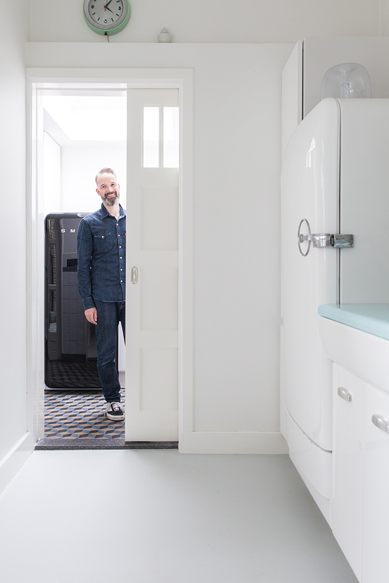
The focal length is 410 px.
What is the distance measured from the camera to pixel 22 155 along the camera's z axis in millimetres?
2137

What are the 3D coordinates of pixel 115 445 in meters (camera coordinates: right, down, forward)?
(-0.44, 0.86, 2.29)

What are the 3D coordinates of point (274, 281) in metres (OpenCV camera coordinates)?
(0.43, -0.06, 2.24)

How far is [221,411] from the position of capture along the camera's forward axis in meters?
2.25

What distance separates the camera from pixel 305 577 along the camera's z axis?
134cm

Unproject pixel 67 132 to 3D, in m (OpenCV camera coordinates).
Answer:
(-1.24, -1.54, 3.96)

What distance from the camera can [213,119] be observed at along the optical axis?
2.20 m

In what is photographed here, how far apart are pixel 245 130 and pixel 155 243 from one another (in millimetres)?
775

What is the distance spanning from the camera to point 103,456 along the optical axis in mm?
2182

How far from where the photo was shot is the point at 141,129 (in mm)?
2316

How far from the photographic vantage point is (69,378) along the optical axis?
3.27m

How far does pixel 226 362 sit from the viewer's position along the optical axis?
2.24 m

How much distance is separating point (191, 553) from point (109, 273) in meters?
1.76

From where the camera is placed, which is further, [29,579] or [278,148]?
[278,148]

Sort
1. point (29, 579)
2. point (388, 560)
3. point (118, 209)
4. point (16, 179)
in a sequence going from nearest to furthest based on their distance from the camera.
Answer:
point (388, 560), point (29, 579), point (16, 179), point (118, 209)

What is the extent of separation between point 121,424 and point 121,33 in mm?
2299

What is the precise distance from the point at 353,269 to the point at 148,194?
132 cm

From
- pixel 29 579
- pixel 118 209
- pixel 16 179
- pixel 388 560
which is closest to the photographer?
pixel 388 560

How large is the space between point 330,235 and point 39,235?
1645 mm

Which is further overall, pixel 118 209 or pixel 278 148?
pixel 118 209

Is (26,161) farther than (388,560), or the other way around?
(26,161)

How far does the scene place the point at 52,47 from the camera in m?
2.17

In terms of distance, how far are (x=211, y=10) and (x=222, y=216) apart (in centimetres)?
112
